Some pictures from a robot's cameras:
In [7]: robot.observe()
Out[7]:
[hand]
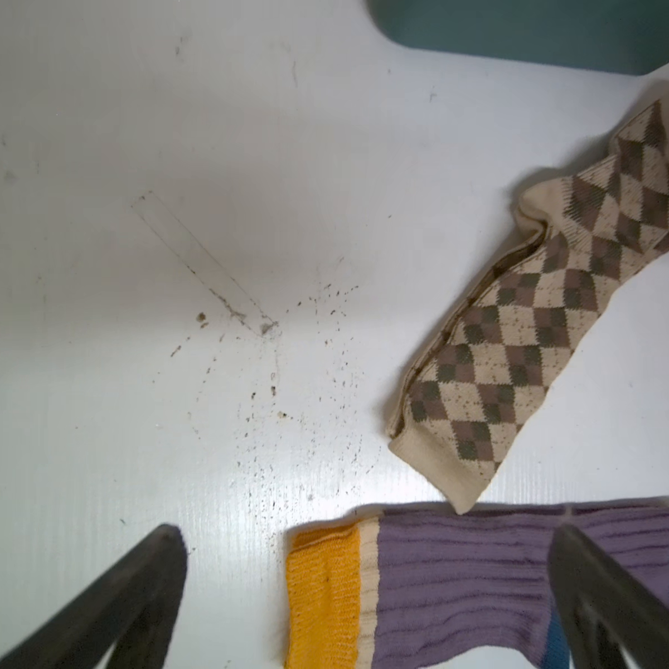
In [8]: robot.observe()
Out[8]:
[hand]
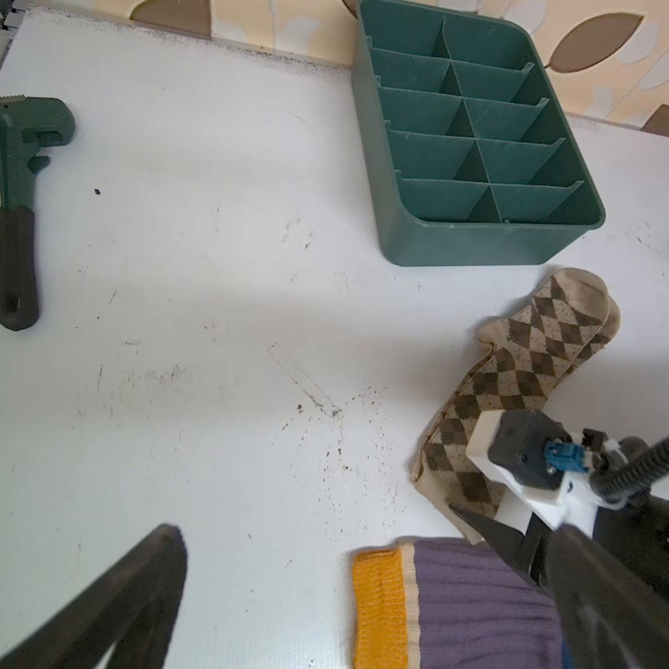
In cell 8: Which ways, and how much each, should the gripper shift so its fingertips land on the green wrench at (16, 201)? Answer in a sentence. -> Along the gripper's own axes, the green wrench at (16, 201) is offset from the fingertips by 11.9 in to the left, 1.5 in up and 11.0 in forward.
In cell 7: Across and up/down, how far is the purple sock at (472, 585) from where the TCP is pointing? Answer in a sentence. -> You point straight at the purple sock at (472, 585) after moving 2.6 in to the right and 5.9 in down.
